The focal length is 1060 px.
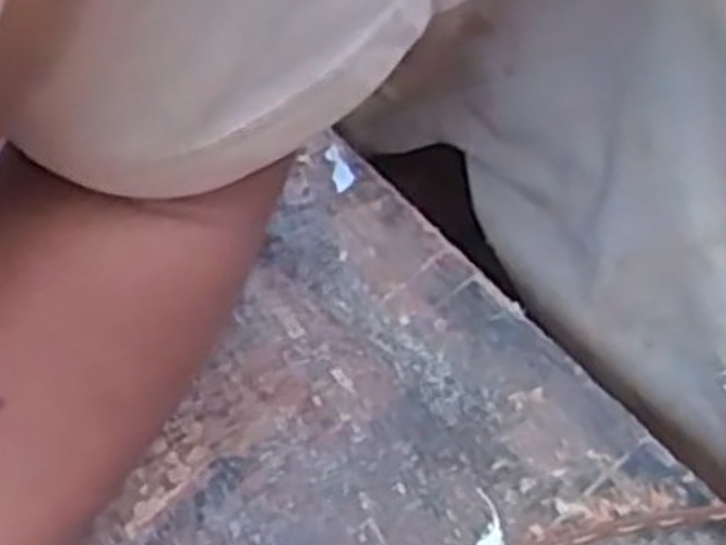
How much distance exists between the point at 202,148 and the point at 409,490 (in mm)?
148

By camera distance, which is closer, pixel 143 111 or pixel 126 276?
pixel 143 111

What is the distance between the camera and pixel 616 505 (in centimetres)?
34.3

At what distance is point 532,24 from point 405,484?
166 mm

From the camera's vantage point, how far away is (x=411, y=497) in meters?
0.350

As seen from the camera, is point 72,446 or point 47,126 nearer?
point 47,126

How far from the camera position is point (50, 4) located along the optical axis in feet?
0.689

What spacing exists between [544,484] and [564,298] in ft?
0.336

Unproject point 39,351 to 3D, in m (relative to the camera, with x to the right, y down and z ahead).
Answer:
(-0.086, 0.021, 0.279)

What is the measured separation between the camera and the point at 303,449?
35.9cm

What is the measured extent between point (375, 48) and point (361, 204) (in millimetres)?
129

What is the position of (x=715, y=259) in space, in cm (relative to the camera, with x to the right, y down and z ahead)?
(11.7, -0.4, 35.7)

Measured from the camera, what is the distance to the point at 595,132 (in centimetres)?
37.2

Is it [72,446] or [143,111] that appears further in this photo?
[72,446]

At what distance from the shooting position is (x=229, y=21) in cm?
22.6

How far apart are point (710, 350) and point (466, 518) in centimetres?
10.5

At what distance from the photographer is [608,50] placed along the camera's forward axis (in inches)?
13.99

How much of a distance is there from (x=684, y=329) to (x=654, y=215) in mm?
45

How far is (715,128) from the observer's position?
343 millimetres

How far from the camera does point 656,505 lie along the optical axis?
342 millimetres

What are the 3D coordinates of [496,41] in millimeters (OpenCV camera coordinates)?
(48, -85, 395)
